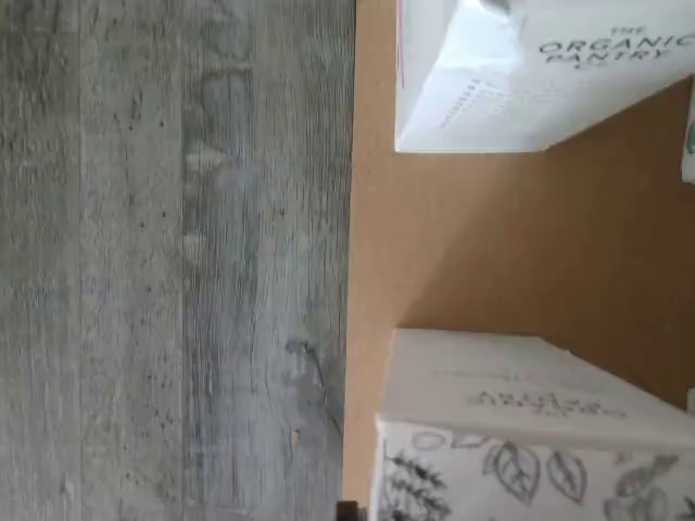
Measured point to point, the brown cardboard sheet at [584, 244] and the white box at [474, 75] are 6 in apart.
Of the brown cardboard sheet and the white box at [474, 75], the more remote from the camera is the brown cardboard sheet.
